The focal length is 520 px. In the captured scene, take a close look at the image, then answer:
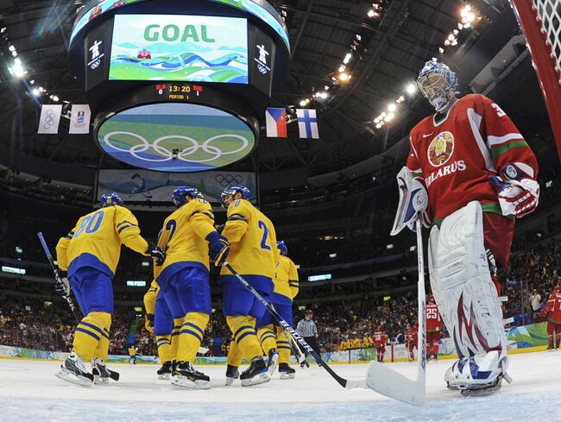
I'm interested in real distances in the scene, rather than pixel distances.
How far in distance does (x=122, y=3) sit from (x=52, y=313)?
2038 centimetres

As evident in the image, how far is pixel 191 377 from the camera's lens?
11.8 ft

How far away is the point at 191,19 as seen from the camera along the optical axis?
37.9ft

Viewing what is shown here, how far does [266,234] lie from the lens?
15.7ft

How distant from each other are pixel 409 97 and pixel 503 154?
19627 mm

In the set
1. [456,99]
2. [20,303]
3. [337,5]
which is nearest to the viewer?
[456,99]

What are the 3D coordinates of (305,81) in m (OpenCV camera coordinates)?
(1.11, -5.65, 22.69)

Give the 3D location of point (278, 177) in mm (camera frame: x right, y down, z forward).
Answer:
(-122, -1903, 29375)

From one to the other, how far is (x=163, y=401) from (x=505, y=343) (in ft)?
5.23

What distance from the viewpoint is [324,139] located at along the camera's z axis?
27.2m

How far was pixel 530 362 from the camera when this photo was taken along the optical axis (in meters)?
4.92

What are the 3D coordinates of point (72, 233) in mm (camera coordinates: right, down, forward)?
(-1908, 205, 4758)

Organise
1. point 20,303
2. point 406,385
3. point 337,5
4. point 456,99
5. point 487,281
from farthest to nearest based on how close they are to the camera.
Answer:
point 20,303 → point 337,5 → point 456,99 → point 487,281 → point 406,385

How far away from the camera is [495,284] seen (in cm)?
249

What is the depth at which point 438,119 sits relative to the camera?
287 centimetres

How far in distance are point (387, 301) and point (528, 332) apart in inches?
640

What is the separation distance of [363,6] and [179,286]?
620 inches

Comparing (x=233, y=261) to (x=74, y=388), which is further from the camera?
(x=233, y=261)

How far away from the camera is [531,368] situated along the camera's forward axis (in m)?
3.91

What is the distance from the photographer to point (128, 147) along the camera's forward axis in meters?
14.2

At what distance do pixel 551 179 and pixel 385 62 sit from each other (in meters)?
8.56

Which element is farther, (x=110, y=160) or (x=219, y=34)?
(x=110, y=160)

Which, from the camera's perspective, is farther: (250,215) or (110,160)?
(110,160)
